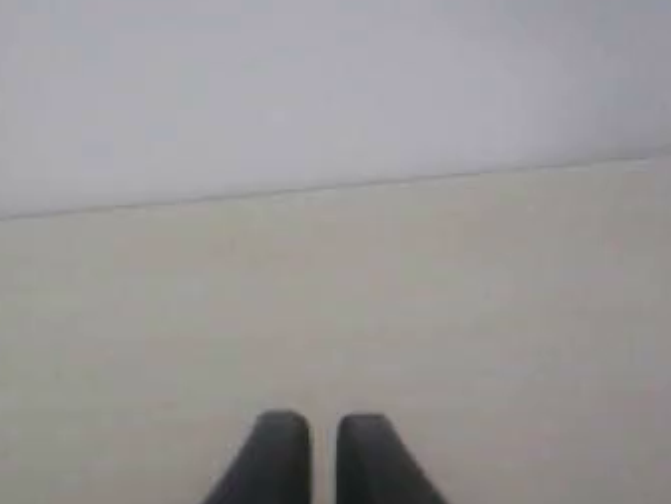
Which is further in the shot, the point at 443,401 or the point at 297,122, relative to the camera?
the point at 297,122

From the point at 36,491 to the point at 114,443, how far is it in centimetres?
4.1

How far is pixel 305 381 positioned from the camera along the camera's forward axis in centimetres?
48.5

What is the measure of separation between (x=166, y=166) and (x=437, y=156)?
0.599ft

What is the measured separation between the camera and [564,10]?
2.007 ft

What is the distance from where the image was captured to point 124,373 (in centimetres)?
51.0

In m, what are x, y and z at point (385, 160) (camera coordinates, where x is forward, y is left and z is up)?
(0.661, -0.034, 0.062)

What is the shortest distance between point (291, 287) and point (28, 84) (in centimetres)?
22.2

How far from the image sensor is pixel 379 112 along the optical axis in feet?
2.110

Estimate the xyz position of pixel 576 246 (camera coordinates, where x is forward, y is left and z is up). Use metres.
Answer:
(0.577, -0.142, 0.003)

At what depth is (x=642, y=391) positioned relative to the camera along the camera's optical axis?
1.488ft

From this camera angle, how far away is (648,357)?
476 millimetres

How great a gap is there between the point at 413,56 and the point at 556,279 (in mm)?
176

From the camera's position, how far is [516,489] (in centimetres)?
40.4

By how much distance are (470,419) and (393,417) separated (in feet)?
0.116

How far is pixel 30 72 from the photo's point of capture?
2.052 ft

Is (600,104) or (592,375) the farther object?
(600,104)

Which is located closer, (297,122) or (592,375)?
(592,375)

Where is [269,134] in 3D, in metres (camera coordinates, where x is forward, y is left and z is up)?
(0.649, 0.044, 0.078)

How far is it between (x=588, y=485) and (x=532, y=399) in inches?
2.35

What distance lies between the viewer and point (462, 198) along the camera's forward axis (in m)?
0.645
